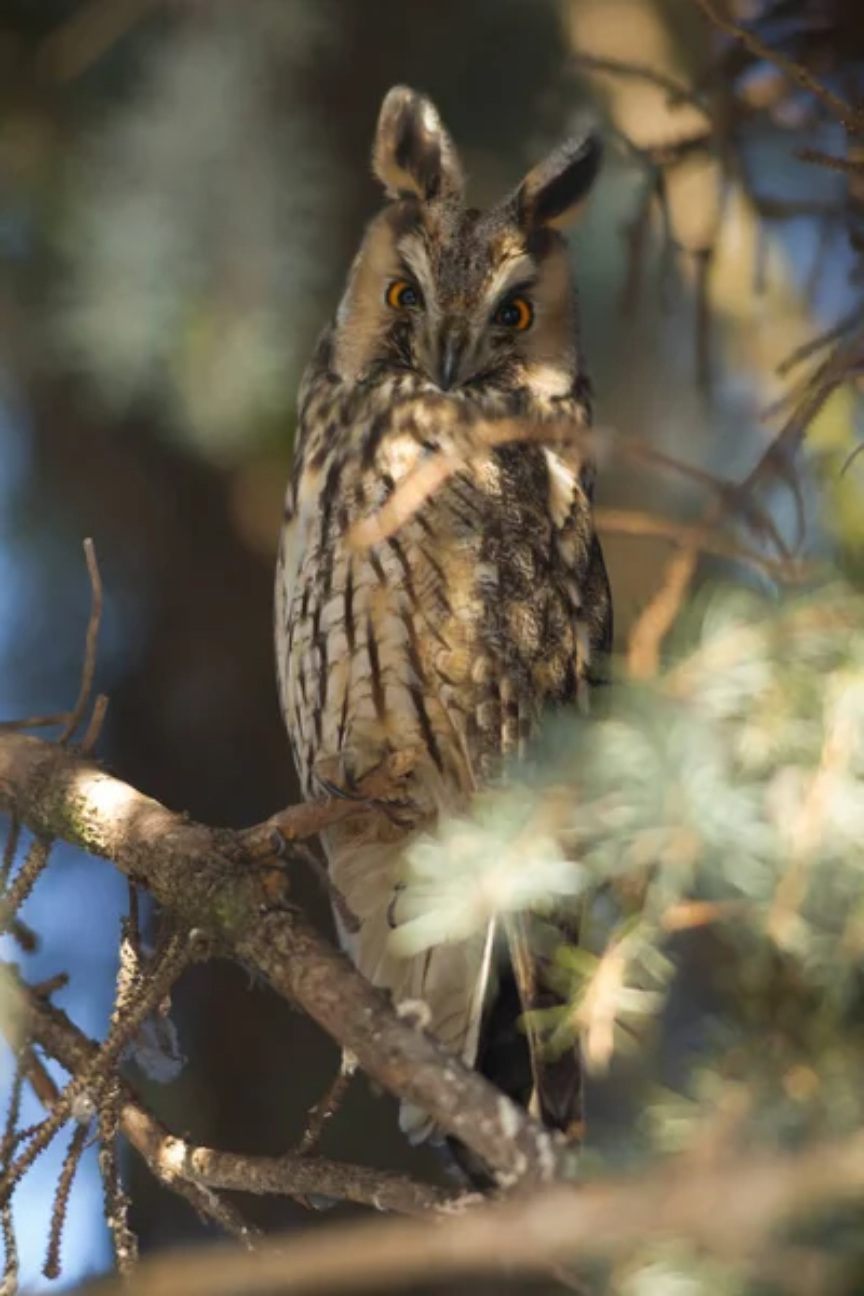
How long is the thin twig at pixel (x=87, y=644), as best you can tell? Use a full sentence.
Answer:
The true length of the thin twig at pixel (x=87, y=644), not its pixel size, is 0.070 m.
